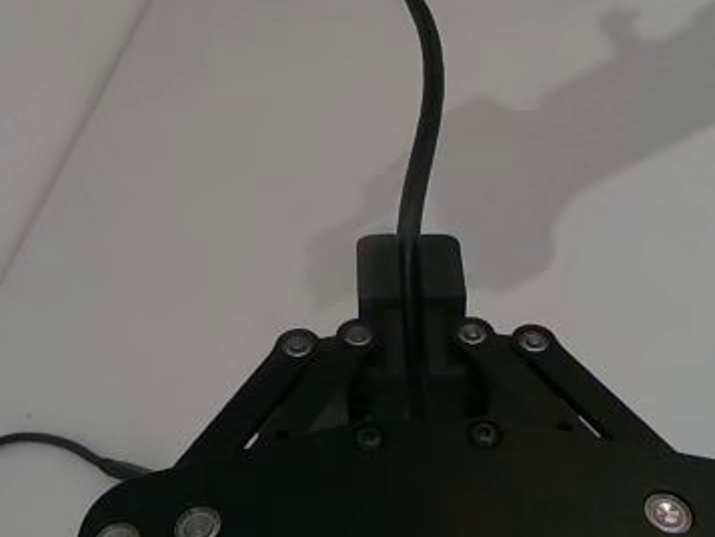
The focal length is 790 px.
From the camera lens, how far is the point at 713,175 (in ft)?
0.940

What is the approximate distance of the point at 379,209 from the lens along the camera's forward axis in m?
0.356

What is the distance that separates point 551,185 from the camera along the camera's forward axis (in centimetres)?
31.7

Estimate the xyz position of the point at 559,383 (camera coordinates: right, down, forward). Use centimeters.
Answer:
(3.7, 2.1, 14.4)

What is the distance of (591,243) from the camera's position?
0.297 m

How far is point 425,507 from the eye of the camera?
10.9cm

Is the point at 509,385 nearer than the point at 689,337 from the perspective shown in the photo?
Yes

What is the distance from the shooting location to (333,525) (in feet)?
0.352

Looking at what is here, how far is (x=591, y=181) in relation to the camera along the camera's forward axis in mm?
309

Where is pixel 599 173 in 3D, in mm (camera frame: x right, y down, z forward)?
(97, -38, 309)

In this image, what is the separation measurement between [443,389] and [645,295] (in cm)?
15.4

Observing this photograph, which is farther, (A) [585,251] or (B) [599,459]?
(A) [585,251]

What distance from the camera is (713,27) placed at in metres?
0.320

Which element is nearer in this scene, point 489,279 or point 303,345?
point 303,345

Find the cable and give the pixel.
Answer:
(425,109)

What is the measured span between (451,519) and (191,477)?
3.7cm

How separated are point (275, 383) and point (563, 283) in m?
0.175

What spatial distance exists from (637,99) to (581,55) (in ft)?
0.129
